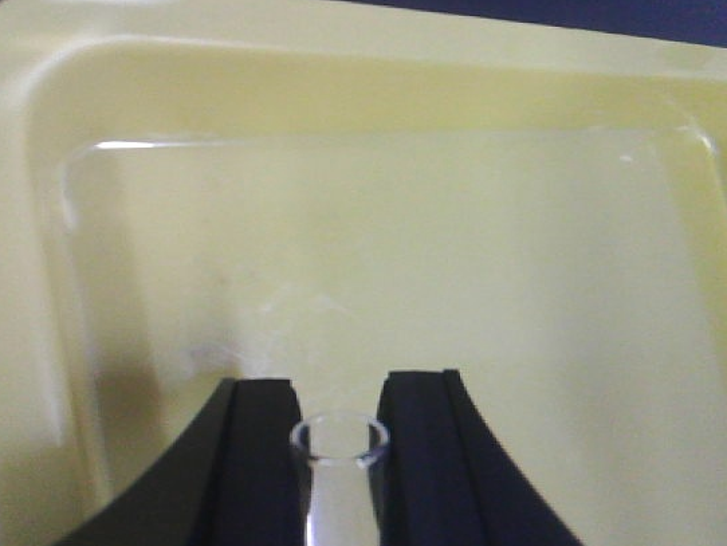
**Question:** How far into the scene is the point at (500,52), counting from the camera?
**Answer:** roughly 200 mm

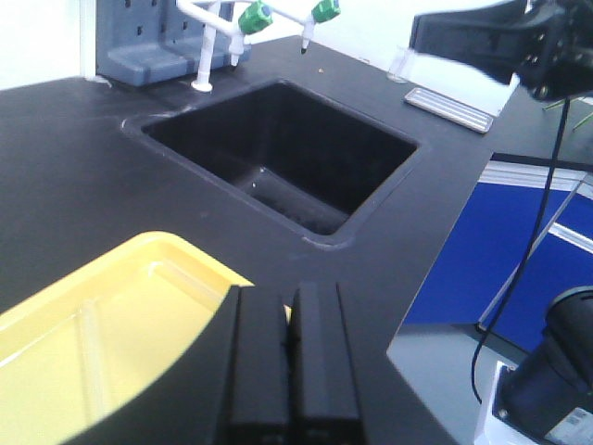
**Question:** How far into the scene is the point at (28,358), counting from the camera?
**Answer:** roughly 405 mm

